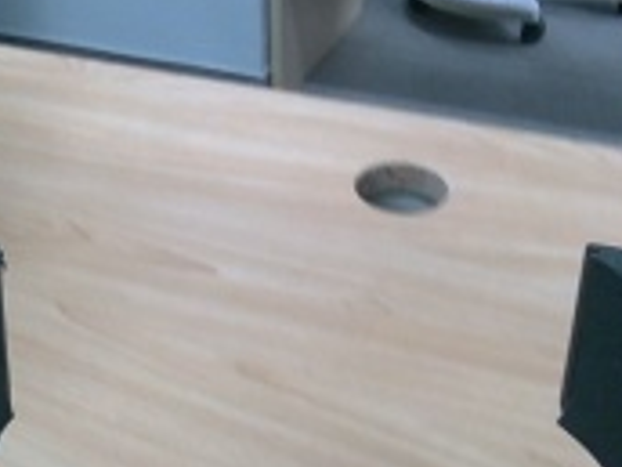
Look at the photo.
How far off is the surface at (504, 164) from whoever took this picture? 17.8 in from the camera.
Tell me the distance from the camera to the surface at (135, 70). Approximately 21.6 in.
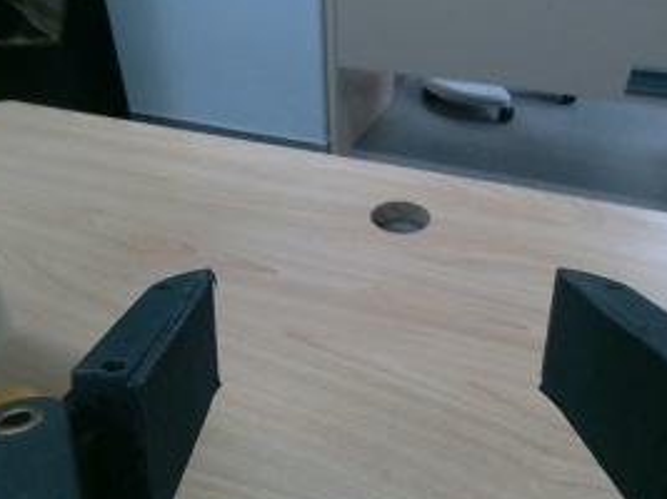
How far off is the surface at (415, 116) from whoever took this picture? 80.0 in from the camera.
Tell me the distance from the camera to the surface at (161, 113). Approximately 76.6 in.
